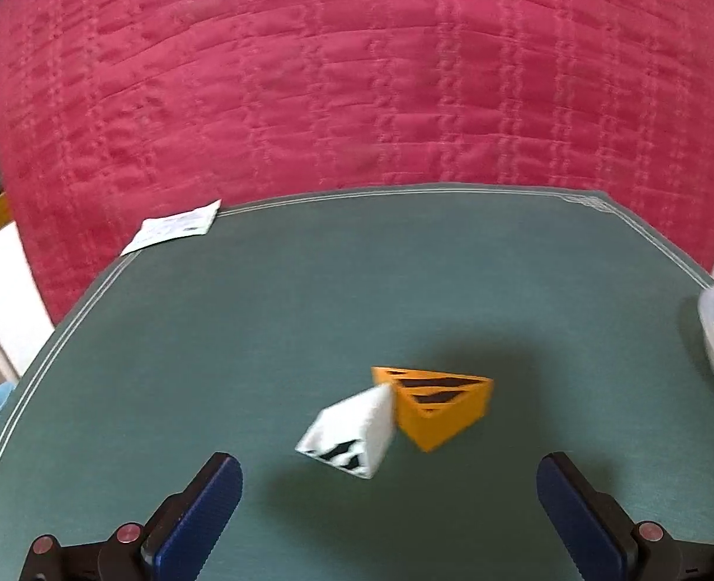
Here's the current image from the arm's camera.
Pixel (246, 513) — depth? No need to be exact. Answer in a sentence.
Looking through the camera, pixel (246, 513) is about 14 cm away.
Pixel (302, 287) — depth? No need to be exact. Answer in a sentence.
Looking through the camera, pixel (302, 287) is about 31 cm away.
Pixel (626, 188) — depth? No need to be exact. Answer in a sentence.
Looking through the camera, pixel (626, 188) is about 54 cm away.
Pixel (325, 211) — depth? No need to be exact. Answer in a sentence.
Looking through the camera, pixel (325, 211) is about 46 cm away.
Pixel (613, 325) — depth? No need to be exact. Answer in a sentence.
Looking through the camera, pixel (613, 325) is about 23 cm away.
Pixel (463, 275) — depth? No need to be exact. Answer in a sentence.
Looking through the camera, pixel (463, 275) is about 30 cm away.
